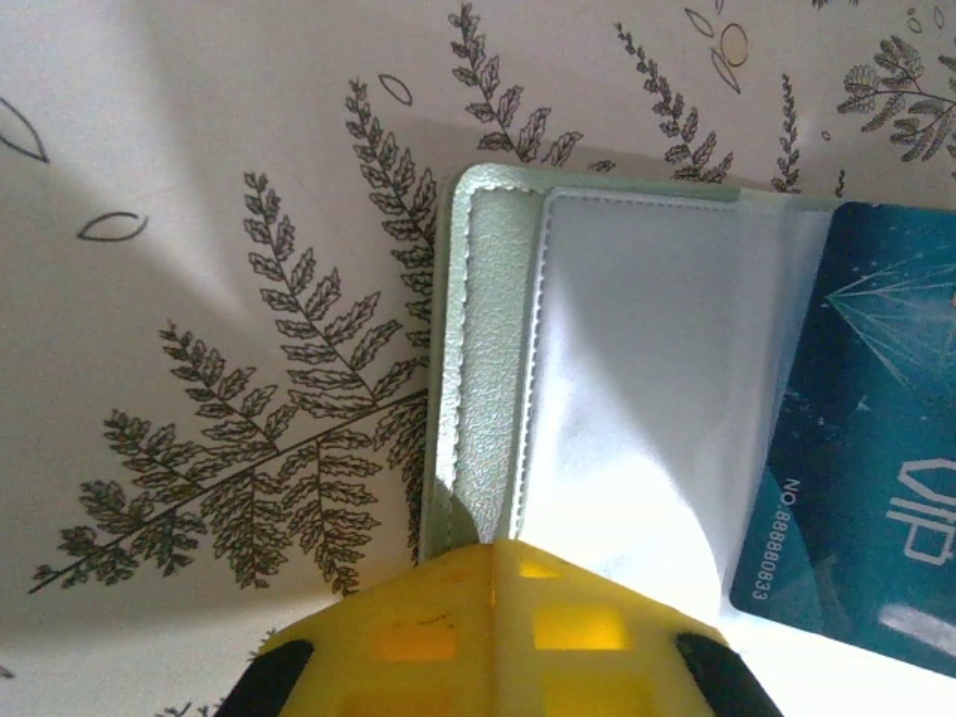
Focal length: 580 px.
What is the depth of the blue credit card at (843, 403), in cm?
11.6
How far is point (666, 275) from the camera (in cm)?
9.9
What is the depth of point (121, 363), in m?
0.07
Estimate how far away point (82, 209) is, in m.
0.06
